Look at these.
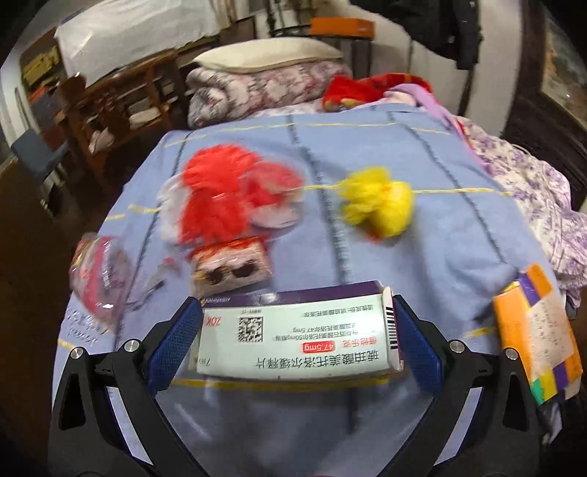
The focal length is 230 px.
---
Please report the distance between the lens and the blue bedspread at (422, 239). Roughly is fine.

around 0.13 meters

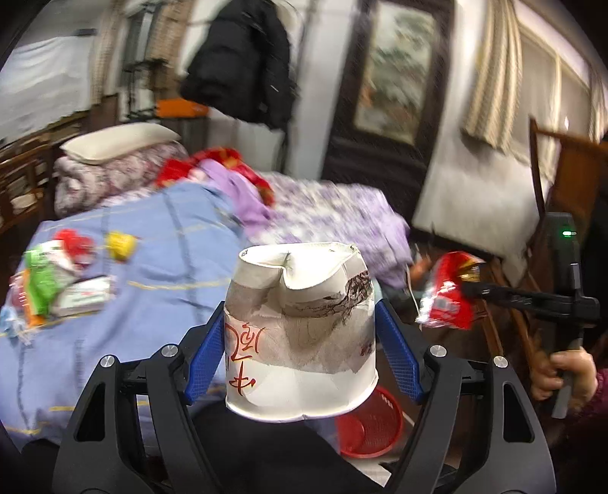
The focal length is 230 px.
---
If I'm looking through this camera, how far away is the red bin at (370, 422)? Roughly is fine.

around 0.46 meters

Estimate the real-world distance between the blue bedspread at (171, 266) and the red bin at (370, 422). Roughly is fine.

around 0.59 meters

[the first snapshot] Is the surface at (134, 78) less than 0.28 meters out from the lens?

no

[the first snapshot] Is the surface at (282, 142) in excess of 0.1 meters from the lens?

yes

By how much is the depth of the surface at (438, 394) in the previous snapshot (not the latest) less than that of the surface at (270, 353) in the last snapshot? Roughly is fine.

0.05 meters

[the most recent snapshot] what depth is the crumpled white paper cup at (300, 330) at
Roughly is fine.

around 0.09 meters

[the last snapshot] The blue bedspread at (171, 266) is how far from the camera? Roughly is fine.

around 0.30 meters

